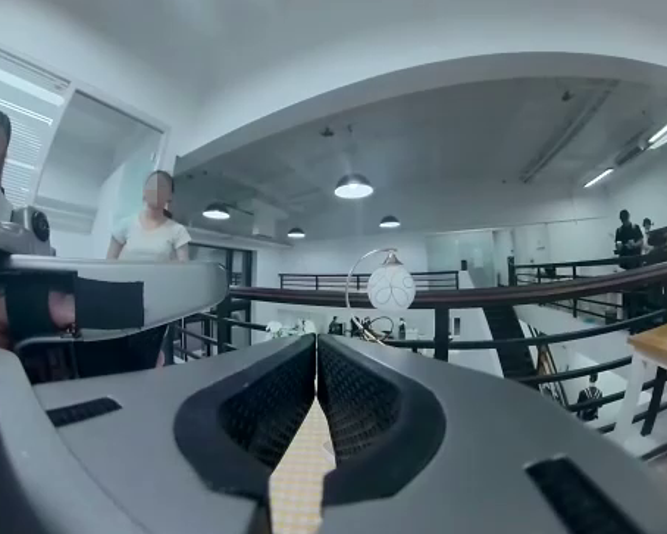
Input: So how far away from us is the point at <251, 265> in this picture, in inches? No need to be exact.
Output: Approximately 261 inches.
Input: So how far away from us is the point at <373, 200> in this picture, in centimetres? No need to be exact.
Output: 520 centimetres or so.
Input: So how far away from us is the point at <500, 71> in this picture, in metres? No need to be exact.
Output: 0.77 metres, roughly.
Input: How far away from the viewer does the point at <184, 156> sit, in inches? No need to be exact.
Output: It's roughly 63 inches from the lens.
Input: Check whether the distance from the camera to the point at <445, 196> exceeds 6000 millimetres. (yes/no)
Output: No
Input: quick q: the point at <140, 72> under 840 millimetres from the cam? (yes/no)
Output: No
